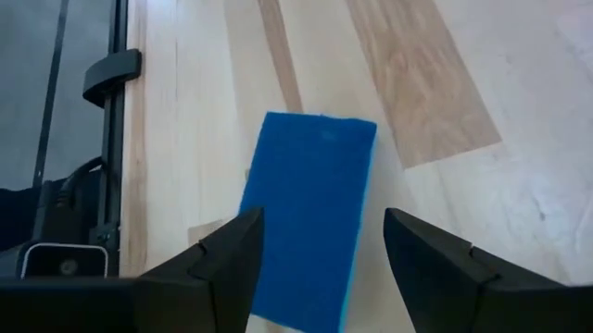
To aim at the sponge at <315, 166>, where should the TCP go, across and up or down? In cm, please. 0.1 to the left, 0.2 up
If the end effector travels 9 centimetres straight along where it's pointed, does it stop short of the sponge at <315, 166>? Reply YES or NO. NO
